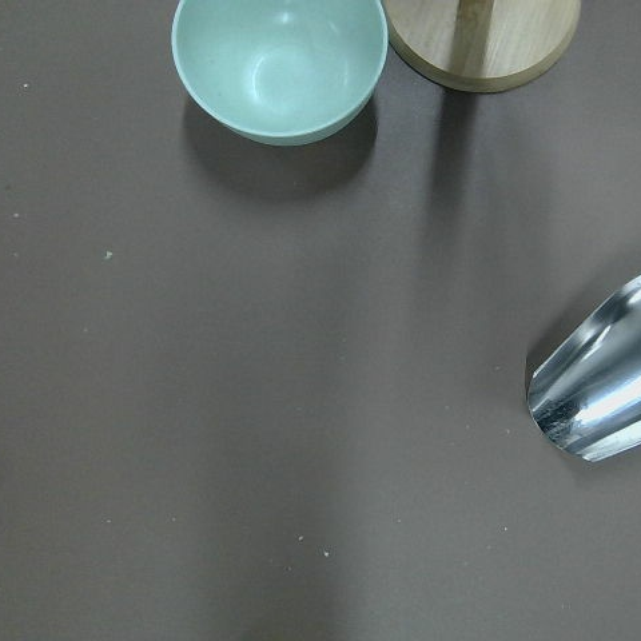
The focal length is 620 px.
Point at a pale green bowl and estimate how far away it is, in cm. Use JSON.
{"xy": [282, 70], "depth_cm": 43.0}
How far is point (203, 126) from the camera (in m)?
0.434
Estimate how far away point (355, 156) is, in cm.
43.6
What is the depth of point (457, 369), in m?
0.419
